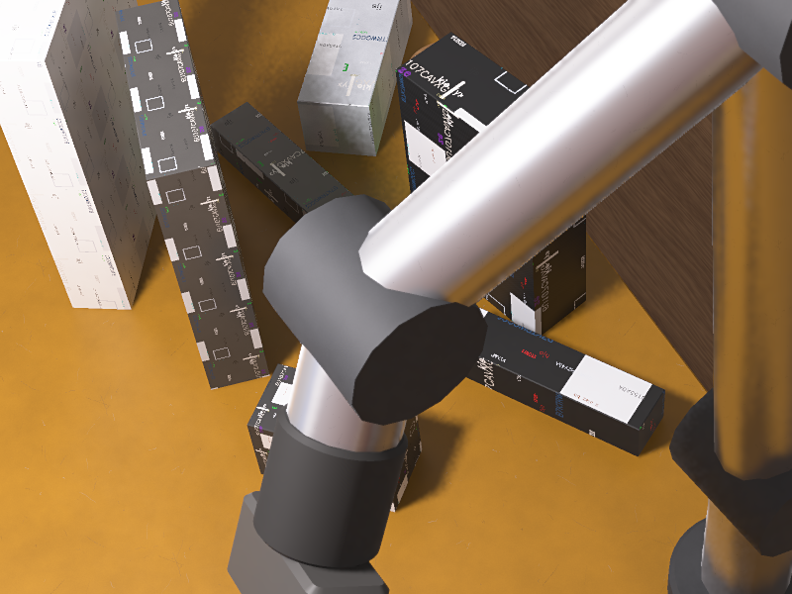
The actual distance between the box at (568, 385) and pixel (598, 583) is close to 0.5 feet.
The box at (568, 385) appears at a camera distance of 4.4 feet.
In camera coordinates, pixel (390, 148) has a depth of 5.2 feet.
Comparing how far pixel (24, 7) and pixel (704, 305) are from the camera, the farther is pixel (704, 305).
